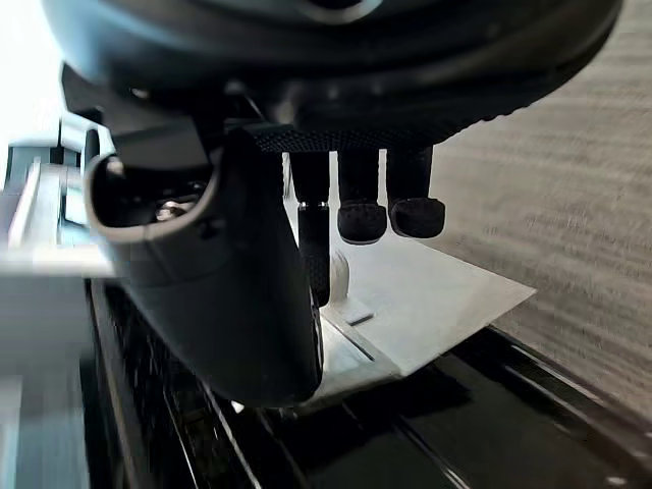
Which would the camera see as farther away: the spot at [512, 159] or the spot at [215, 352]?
The farther one is the spot at [512, 159].
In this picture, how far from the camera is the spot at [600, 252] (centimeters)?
The camera is 50.5 cm from the spot at [600, 252].
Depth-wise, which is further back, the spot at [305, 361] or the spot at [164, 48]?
The spot at [305, 361] is farther.
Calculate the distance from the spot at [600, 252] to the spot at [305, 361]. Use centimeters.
Roughly 61.5 cm in a straight line.
